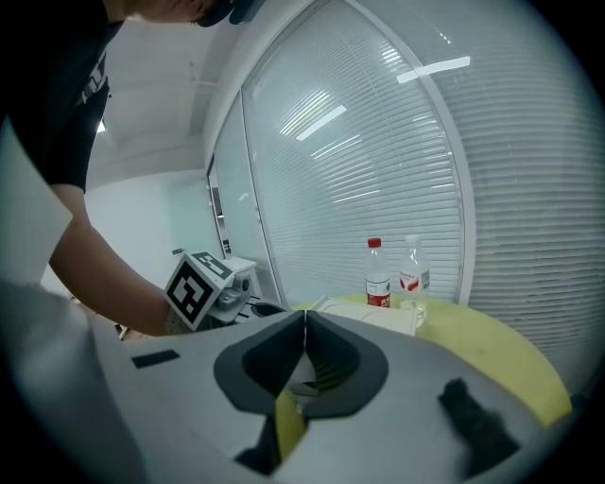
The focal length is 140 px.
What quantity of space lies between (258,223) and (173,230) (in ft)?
7.19

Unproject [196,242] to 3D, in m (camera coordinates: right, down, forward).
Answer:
(-2.021, 0.011, 2.302)

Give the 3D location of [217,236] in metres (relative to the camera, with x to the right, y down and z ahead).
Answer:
(-1.718, -0.101, 2.592)

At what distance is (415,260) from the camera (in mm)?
263

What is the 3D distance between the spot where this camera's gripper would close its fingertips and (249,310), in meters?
0.10

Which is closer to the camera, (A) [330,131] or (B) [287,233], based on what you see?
(A) [330,131]

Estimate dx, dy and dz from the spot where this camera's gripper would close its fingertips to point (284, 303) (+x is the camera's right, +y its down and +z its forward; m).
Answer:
(-0.164, 0.478, 1.049)

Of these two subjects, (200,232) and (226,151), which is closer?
(226,151)

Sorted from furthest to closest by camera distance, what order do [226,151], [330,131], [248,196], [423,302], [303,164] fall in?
[226,151], [248,196], [303,164], [330,131], [423,302]

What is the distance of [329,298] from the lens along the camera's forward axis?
0.39 meters

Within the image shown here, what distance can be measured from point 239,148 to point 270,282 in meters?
1.22

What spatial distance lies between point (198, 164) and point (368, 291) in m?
3.49

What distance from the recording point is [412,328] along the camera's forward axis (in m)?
0.20

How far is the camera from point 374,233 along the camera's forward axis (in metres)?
0.50

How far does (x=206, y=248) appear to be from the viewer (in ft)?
7.97

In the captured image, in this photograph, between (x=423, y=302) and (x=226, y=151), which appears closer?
(x=423, y=302)

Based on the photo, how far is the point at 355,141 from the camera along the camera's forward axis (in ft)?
1.46

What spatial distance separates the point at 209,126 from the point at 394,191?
2896 mm

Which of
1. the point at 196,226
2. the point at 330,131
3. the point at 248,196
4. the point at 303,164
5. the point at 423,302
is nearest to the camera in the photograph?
the point at 423,302

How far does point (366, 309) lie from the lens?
0.988ft

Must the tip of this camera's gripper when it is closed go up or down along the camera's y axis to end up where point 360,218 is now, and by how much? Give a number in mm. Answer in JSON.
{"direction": "up", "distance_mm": 142}

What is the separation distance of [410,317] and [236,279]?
333 millimetres

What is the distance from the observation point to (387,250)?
476 millimetres

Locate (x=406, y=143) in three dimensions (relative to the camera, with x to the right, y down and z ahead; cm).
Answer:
(31.4, -30.5, 33.2)

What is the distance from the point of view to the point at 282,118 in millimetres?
662

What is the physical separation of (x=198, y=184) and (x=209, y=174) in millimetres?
292

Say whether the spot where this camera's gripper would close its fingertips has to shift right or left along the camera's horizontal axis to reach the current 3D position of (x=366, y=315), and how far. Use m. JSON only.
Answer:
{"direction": "right", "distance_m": 0.146}
